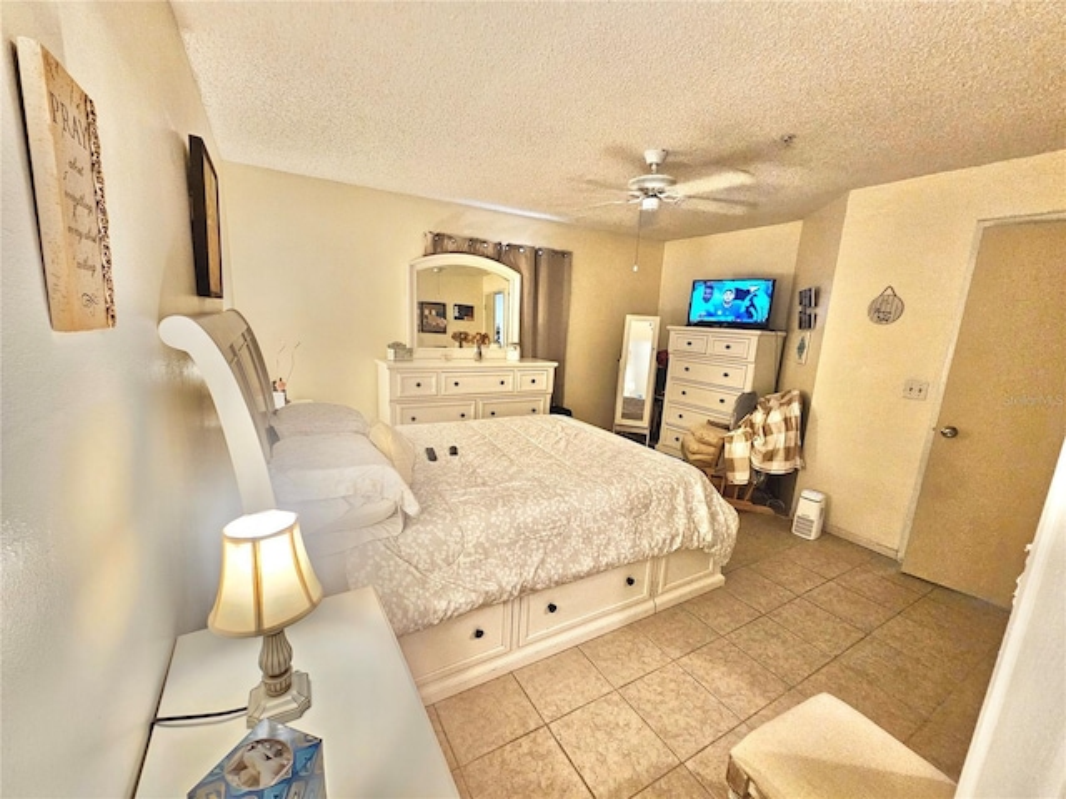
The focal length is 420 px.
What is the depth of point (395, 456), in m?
1.784
